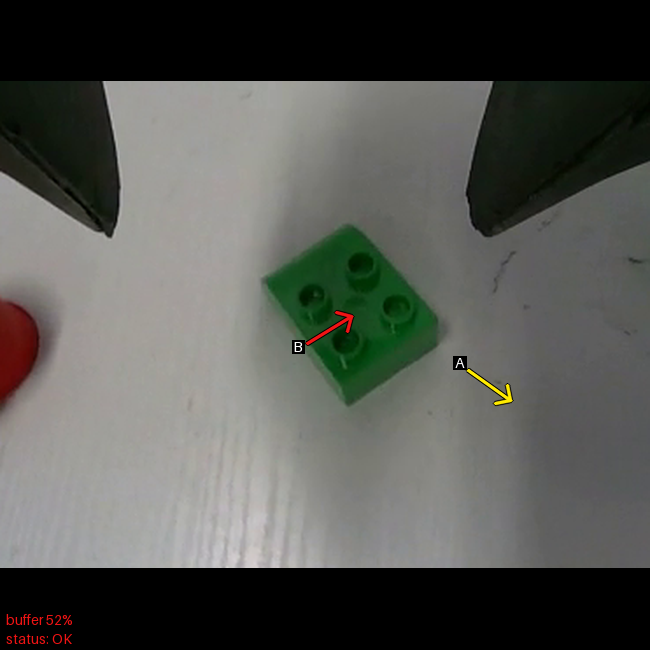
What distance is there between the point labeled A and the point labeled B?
Close to 4.9 cm.
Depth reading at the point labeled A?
Roughly 19.2 cm.
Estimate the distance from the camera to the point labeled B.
The point labeled B sits about 18.8 cm away.
